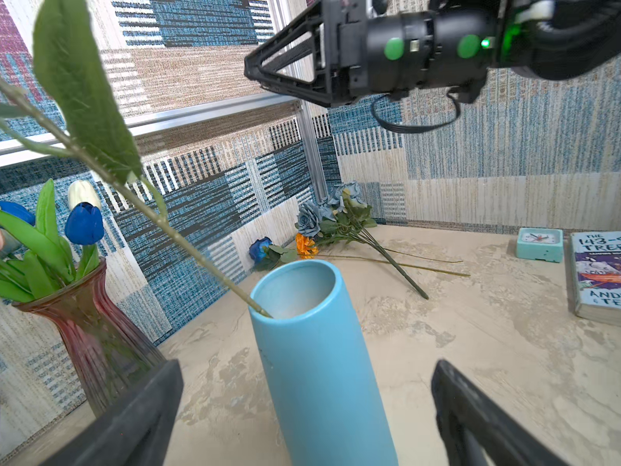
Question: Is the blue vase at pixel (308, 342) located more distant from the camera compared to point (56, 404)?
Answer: nope

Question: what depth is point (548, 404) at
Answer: 28.5 centimeters

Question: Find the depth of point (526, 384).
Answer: 30.7 centimeters

